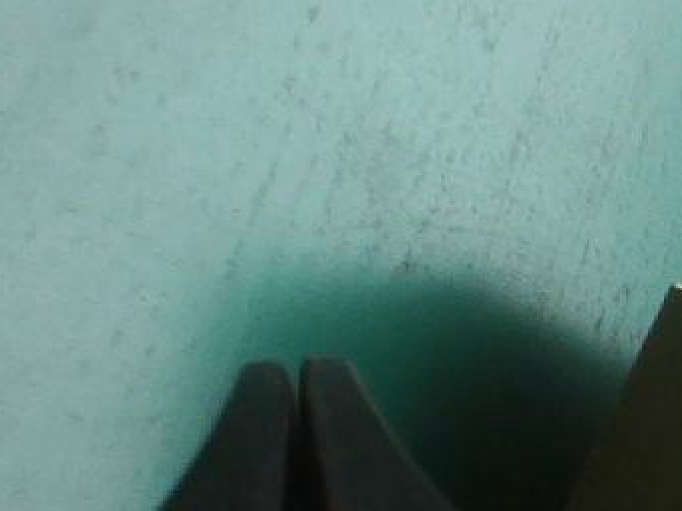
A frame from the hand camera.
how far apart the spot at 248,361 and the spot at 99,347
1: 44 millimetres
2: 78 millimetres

1

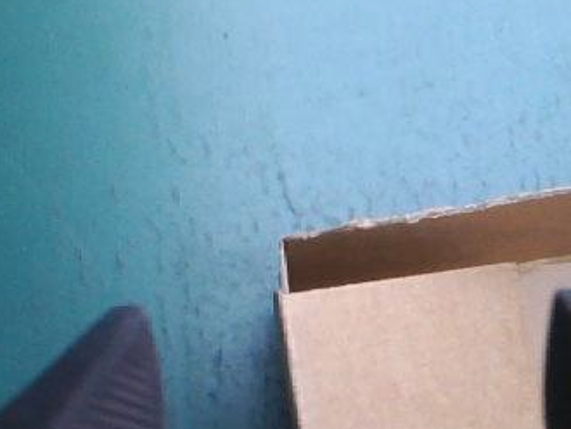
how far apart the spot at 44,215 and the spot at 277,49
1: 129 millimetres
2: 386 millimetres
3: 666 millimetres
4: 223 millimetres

1

